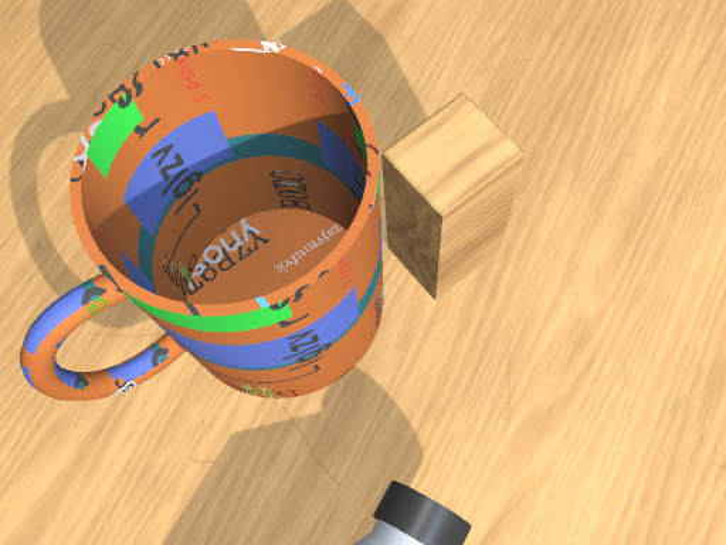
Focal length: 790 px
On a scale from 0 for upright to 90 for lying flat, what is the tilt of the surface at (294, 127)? Approximately 1°
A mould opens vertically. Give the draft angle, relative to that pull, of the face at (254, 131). Approximately 1°
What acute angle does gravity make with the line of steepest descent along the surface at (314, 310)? Approximately 1°
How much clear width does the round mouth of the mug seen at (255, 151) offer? Approximately 8.1 cm
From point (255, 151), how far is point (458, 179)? Approximately 8.2 cm
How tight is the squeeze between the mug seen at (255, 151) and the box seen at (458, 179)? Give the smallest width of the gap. Approximately 0.5 cm
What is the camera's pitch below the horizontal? Approximately 69°
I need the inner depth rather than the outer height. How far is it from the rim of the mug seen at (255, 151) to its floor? Approximately 10.5 cm
